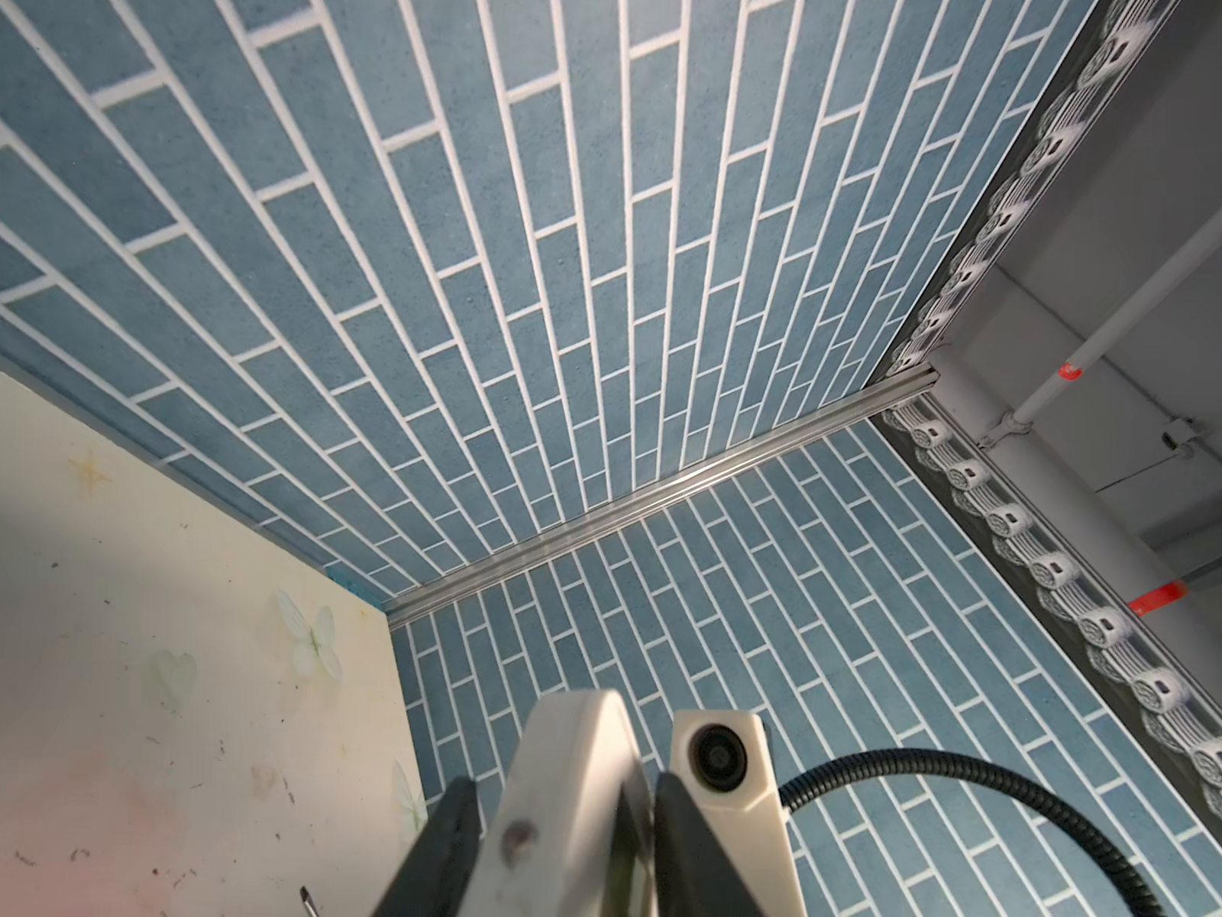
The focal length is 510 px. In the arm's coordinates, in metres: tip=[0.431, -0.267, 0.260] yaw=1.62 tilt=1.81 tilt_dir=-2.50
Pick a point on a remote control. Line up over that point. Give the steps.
Remote control: at (573, 738)
Where the gripper would land: left of the image
Offset right in the image ≈ -0.012 m, after correcting for the viewing angle (in raw pixels, the point is right of the landing spot)
Offset up in the image ≈ -0.016 m
Image right, in the arm's axes = (cos(yaw), sin(yaw)) = (cos(1.62), sin(1.62)) = (-0.049, 0.999)
Image up, in the arm's axes = (-sin(yaw), cos(yaw)) = (-0.999, -0.049)
Move = offset right × image right + offset up × image up = -0.012 × (-0.049, 0.999) + (-0.016) × (-0.999, -0.049) = (0.017, -0.011) m
New position = tip + move = (0.431, -0.267) + (0.017, -0.011) = (0.448, -0.278) m
Length of the move = √(0.017² + (-0.011)²) = 0.02025 m
Lined up before moving (within 0.02 m)? 0.02025 ≥ 0.02, so no
